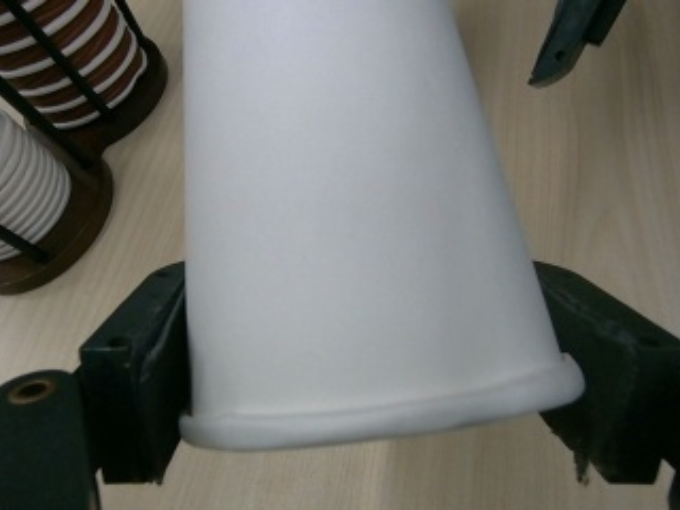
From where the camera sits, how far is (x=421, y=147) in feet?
0.224

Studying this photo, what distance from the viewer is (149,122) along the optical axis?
301mm

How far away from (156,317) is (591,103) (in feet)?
0.802

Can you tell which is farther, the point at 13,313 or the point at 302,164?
the point at 13,313

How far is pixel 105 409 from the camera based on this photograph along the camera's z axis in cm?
6.4

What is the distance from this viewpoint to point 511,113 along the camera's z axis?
24.5 centimetres

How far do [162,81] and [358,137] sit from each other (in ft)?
0.964

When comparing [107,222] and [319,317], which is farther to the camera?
[107,222]

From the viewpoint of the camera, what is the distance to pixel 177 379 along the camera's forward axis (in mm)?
75

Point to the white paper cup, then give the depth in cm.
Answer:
[353,224], 6.4 cm

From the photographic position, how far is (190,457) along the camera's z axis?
0.636 feet

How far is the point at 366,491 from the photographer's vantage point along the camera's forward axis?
0.574 feet

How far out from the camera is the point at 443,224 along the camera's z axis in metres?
0.066

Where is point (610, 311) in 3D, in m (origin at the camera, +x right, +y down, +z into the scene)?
(0.040, 0.008, 0.070)

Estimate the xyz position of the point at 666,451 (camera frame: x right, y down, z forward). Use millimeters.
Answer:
(46, 28, 66)

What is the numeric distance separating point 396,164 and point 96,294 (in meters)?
0.229

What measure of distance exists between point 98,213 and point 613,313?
0.267 m

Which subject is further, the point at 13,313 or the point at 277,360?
the point at 13,313
